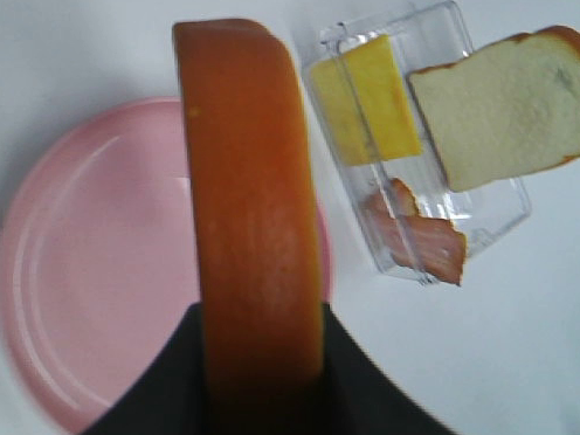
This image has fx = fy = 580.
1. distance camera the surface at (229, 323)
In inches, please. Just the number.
3.2
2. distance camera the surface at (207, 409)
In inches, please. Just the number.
3.6
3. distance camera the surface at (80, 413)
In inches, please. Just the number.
12.3
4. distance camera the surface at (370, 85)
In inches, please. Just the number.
14.9
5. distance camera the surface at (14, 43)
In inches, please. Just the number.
12.6
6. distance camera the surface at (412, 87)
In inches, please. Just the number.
19.3
